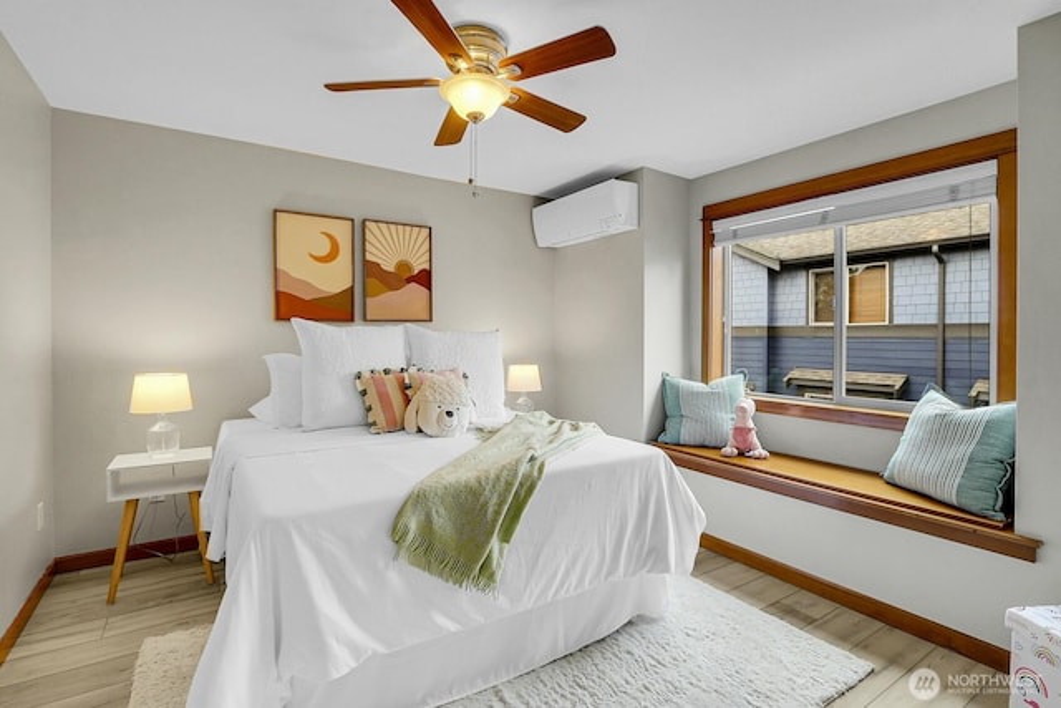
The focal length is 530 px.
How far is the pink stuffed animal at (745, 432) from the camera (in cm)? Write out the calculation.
Edges: (747, 397), (747, 457)
Actual size ≈ 37.1 cm
Size in the image = 457 − 397 = 60 px
Distance from the camera = focal length × actual size / size in the image = 530 × 37.1 / 60 = 327.7 cm
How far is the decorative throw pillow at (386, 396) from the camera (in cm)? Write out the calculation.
Edges: (383, 368), (383, 433)
Actual size ≈ 33.1 cm
Size in the image = 433 − 368 = 65 px
Distance from the camera = focal length × actual size / size in the image = 530 × 33.1 / 65 = 269.9 cm
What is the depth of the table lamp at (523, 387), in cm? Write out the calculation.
Edges: (524, 363), (524, 412)
Actual size ≈ 36.3 cm
Size in the image = 412 − 363 = 49 px
Distance from the camera = focal length × actual size / size in the image = 530 × 36.3 / 49 = 392.6 cm
